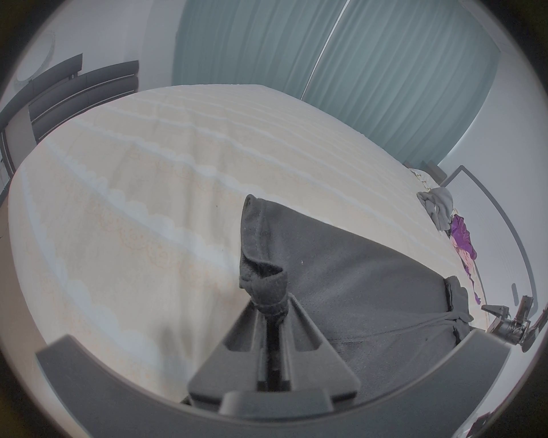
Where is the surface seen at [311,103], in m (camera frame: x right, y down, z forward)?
(0.364, -1.106, 1.174)

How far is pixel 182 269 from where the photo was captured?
0.276ft

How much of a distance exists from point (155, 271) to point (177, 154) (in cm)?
13.1

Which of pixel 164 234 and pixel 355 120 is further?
pixel 355 120

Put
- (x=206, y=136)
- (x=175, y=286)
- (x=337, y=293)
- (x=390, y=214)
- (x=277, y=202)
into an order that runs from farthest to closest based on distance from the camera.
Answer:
(x=390, y=214), (x=206, y=136), (x=277, y=202), (x=337, y=293), (x=175, y=286)

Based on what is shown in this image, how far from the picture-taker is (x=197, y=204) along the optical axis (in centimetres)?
11.7

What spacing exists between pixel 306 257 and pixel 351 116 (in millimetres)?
1627

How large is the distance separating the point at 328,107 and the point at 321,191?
1483 millimetres

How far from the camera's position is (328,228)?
14.5 centimetres

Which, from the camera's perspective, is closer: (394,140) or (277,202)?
(277,202)

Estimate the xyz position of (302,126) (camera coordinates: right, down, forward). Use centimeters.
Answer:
(8.1, -26.0, 37.0)

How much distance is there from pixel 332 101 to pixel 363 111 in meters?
0.32

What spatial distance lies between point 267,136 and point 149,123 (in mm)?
200

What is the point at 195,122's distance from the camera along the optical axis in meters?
0.20

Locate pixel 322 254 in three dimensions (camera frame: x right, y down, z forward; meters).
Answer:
(0.043, 0.031, 0.125)

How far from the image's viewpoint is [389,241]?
18.7cm

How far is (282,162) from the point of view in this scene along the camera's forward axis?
0.669ft

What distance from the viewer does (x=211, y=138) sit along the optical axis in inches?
7.23

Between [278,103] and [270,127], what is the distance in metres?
0.37

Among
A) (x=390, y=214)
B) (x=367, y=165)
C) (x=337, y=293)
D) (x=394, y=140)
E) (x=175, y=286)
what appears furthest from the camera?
(x=394, y=140)

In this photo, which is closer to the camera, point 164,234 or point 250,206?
point 164,234

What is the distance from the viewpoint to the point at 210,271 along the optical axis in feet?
0.30

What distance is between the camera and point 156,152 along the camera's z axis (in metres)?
0.13
